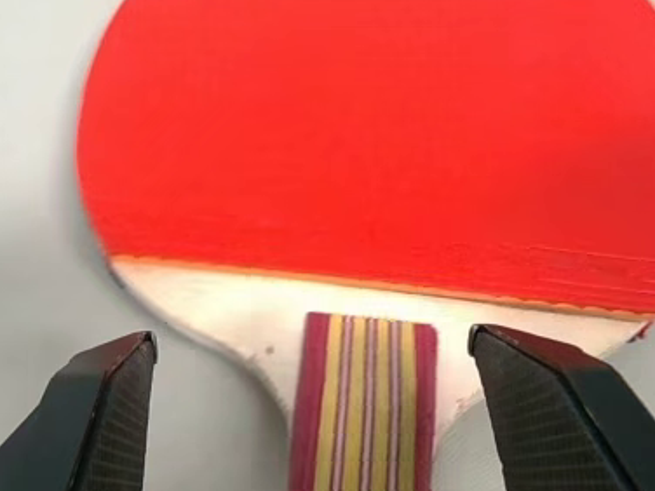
Tell me which of the spot at <347, 474> and the spot at <298, 93> is more distant from the lens.
The spot at <298, 93>
What is the true 3D distance from the spot at <499, 420> to the spot at <298, 93>, in inches?
3.9 inches
What's the depth to the spot at <563, 286>, in inches?
5.7 inches
Could you check which is nearer to the camera, the spot at <183, 68> or the spot at <253, 472>?
The spot at <253, 472>
